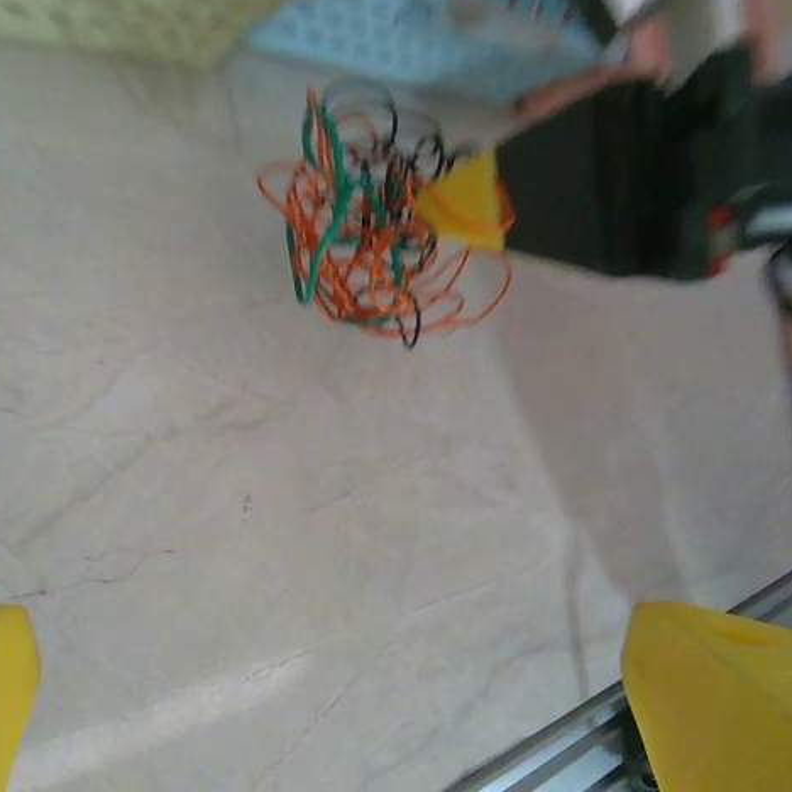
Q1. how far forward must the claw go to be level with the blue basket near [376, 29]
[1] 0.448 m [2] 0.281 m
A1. 2

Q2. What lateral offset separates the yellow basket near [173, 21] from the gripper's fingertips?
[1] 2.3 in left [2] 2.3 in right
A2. 1

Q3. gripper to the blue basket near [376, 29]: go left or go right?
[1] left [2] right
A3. 2

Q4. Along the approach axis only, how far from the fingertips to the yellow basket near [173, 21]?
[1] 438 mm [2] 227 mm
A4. 2

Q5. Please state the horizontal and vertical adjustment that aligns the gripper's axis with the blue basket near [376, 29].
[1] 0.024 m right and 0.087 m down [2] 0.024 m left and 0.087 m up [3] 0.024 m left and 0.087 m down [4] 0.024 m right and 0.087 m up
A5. 4

